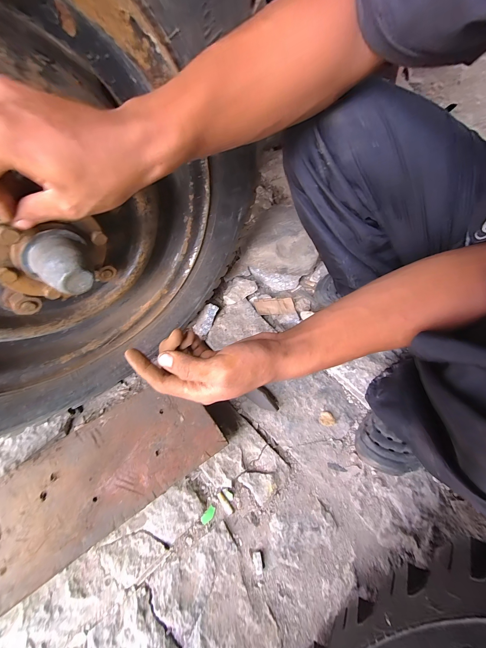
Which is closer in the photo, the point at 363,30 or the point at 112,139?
the point at 112,139

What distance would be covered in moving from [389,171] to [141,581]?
0.693 meters

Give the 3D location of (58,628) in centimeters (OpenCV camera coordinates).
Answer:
(-26.5, 43.5, 35.5)

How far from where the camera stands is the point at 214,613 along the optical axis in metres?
0.362

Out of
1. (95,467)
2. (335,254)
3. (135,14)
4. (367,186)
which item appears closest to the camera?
(135,14)

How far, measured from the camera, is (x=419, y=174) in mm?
335

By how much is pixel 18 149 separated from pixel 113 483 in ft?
1.356

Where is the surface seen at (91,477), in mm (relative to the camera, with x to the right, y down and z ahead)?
(-228, 231, 373)

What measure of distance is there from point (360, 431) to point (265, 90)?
0.512 m

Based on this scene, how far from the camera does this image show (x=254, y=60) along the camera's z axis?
20.4 cm

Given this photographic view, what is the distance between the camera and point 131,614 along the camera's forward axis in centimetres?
36.1

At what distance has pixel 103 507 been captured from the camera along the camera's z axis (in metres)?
0.361

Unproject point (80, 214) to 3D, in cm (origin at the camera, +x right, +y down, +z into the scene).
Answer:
(-13.3, -9.0, 20.4)

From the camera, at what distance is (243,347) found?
0.735 feet

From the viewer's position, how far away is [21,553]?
1.107 ft

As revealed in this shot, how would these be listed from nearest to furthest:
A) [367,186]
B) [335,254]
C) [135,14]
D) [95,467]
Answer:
[135,14] < [367,186] < [95,467] < [335,254]

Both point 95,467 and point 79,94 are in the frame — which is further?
point 95,467

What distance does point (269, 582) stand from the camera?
0.383 m

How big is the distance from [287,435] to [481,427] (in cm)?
37.6

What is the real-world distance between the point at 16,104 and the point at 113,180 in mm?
63

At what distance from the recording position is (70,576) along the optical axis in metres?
0.383

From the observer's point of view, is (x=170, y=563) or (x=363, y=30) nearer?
(x=363, y=30)

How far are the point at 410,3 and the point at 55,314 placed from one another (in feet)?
1.548
